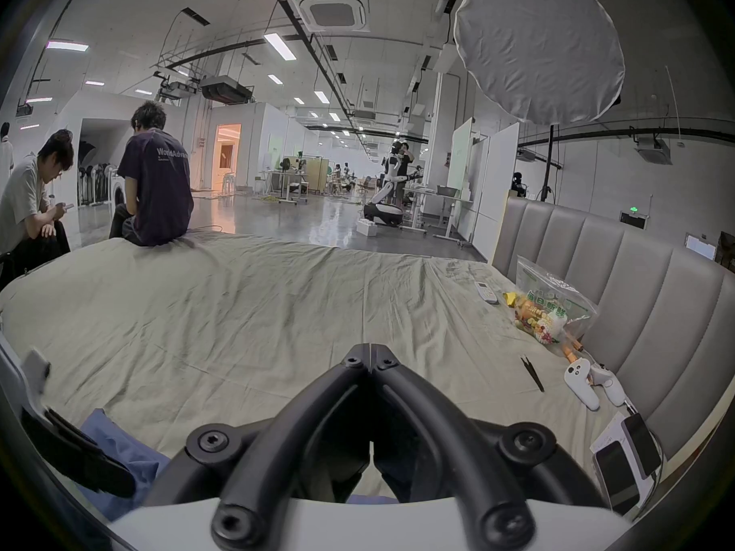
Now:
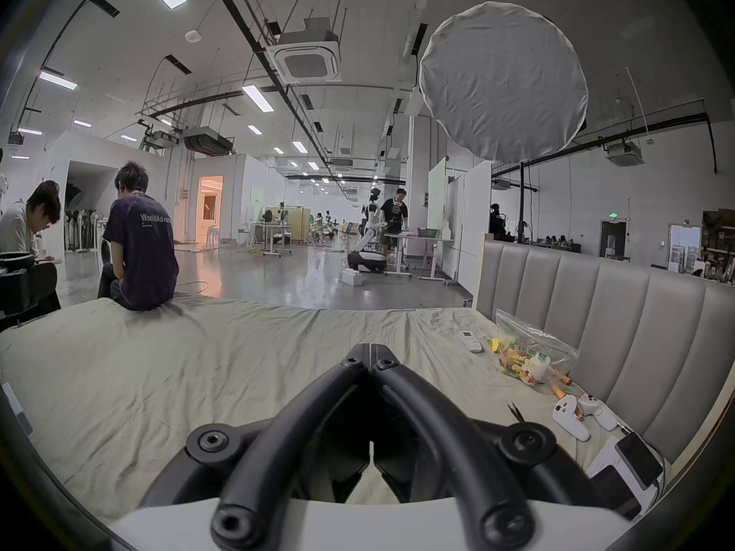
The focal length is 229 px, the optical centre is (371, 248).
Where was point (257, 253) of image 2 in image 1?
[272, 200]
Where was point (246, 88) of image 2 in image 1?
[268, 36]
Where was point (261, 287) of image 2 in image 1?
[275, 232]
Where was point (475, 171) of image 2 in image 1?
[501, 135]
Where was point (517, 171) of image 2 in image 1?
[544, 145]
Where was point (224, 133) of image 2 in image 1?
[243, 82]
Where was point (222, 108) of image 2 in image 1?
[242, 57]
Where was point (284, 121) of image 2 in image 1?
[306, 71]
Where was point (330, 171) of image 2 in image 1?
[351, 124]
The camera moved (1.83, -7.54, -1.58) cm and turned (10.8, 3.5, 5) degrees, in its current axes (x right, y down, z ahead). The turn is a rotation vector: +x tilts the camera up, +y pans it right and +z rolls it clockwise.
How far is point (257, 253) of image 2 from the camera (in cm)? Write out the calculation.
In image 1: (272, 200)
Lens distortion: too large to triangulate
Depth ≈ 540.8 cm
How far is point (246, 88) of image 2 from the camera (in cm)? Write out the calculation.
In image 1: (268, 36)
Lens distortion: too large to triangulate
Depth ≈ 320.0 cm
